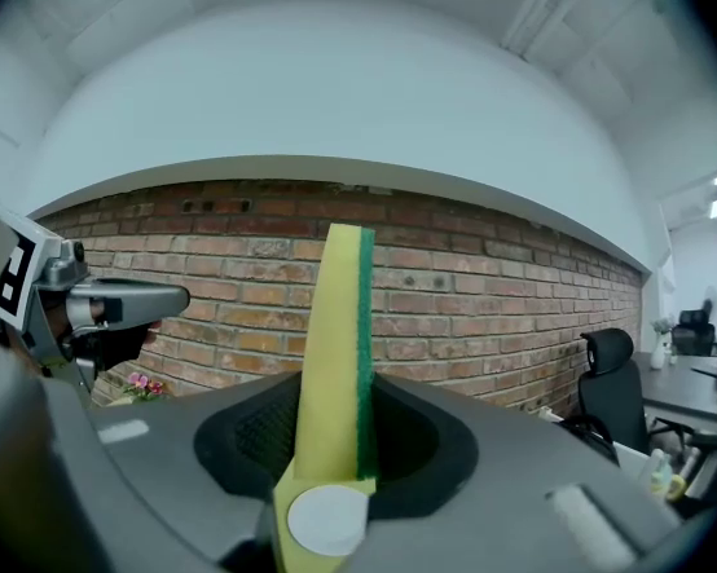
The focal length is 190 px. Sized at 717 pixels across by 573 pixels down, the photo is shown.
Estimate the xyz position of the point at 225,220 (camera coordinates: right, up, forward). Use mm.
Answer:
(-353, 177, 440)

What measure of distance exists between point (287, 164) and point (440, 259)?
448 mm

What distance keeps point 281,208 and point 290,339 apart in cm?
33.5

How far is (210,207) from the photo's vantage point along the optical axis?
0.434 m

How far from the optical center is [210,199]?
43.5 cm

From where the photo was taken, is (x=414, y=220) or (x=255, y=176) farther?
(x=414, y=220)

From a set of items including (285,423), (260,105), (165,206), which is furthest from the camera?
(165,206)

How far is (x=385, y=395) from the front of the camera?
0.267 feet

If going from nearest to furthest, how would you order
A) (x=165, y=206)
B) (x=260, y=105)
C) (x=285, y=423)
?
(x=285, y=423)
(x=260, y=105)
(x=165, y=206)

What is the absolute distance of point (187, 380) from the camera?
0.390 metres

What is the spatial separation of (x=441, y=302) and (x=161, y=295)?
55.1 cm

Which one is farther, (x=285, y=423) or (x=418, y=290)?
(x=418, y=290)

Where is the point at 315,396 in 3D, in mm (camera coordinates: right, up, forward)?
(-20, -53, 86)

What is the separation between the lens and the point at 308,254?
467 millimetres

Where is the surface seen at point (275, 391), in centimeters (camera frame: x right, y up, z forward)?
(-3.4, -4.4, 7.1)

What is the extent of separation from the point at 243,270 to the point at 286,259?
0.374 feet

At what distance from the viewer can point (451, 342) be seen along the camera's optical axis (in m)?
0.501

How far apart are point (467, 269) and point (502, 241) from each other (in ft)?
0.601

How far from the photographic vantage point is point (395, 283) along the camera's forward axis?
0.492 m

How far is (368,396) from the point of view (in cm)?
9.0

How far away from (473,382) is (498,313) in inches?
8.51

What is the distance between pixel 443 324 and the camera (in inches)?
19.76

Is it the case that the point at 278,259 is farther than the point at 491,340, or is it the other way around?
the point at 491,340
